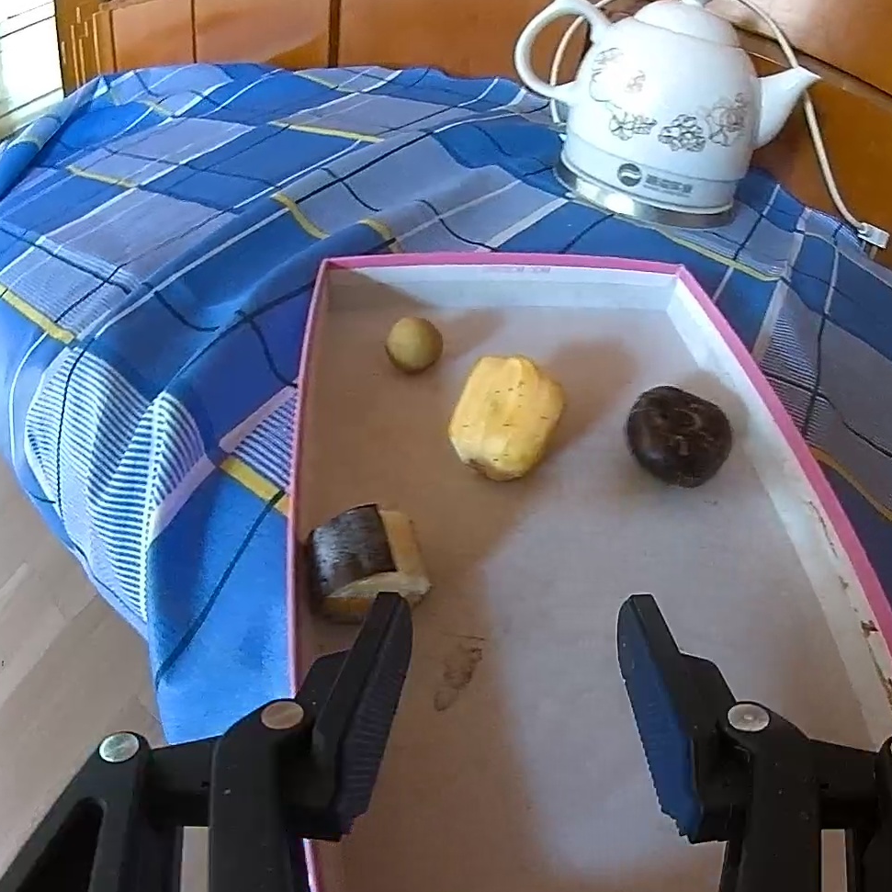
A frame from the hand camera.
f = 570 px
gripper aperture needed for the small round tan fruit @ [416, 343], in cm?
2.3
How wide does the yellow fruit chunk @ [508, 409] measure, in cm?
3.5
